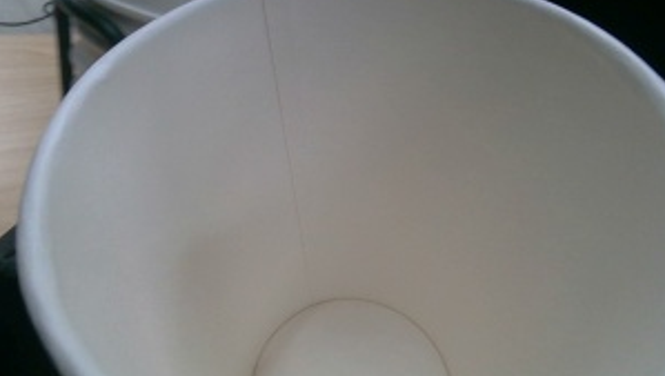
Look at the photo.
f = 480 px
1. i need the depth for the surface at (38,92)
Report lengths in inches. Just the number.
13.4
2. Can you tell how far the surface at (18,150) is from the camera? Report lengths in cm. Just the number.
28.5
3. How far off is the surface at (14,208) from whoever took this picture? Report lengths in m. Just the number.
0.248
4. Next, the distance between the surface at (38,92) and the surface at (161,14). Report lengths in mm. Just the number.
239
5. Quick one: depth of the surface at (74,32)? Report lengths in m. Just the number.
0.178
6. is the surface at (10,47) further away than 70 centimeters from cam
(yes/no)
no
